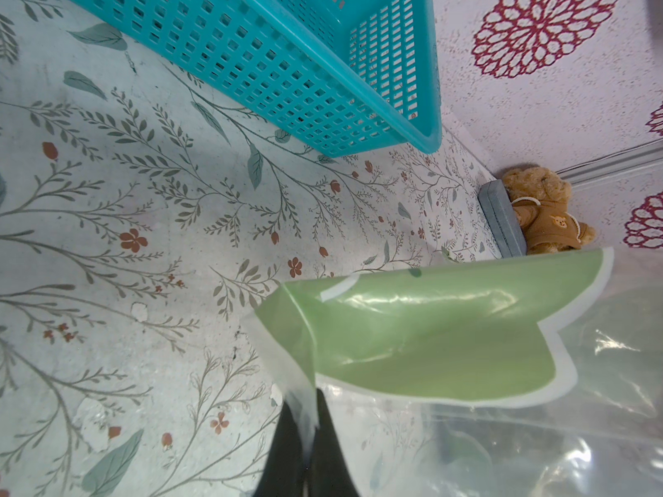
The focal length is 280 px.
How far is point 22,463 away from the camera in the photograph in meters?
0.121

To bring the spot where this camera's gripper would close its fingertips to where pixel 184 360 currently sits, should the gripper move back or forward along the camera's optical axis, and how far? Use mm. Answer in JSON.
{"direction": "forward", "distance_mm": 79}

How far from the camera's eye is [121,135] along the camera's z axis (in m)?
0.174

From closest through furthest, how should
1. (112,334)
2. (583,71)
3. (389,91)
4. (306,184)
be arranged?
(112,334) < (306,184) < (389,91) < (583,71)

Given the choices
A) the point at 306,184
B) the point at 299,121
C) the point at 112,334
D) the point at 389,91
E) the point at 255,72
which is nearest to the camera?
the point at 112,334

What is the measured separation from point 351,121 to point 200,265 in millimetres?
159

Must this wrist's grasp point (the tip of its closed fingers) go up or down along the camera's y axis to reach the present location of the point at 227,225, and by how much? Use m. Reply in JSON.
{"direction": "up", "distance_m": 0.066}

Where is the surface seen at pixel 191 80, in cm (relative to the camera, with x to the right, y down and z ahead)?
(-11.2, -12.5, 21.2)

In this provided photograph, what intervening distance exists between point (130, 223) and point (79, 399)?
0.314 ft

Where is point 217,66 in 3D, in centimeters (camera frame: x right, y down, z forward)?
(-8.5, -12.5, 19.7)

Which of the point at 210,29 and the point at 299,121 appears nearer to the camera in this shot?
the point at 210,29

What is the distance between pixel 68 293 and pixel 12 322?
24 mm

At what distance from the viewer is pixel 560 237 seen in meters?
0.613

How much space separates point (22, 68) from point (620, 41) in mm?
698

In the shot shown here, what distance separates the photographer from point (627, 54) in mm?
462

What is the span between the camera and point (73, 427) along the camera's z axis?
0.444 feet

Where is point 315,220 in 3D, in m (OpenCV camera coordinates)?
(-0.017, -0.025, 0.270)

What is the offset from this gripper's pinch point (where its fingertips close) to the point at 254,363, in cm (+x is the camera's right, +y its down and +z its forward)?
(-5.1, 3.0, 10.9)

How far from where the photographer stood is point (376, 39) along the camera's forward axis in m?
0.328

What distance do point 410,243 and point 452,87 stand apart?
1.058ft

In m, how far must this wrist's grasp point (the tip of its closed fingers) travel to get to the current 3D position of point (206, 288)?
0.129

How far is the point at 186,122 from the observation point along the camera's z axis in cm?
20.4

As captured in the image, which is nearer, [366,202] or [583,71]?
[366,202]

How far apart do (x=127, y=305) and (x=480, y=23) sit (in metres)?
0.540

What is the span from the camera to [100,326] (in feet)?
0.491

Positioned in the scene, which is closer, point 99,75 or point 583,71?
point 99,75

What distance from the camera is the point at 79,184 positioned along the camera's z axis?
15.4cm
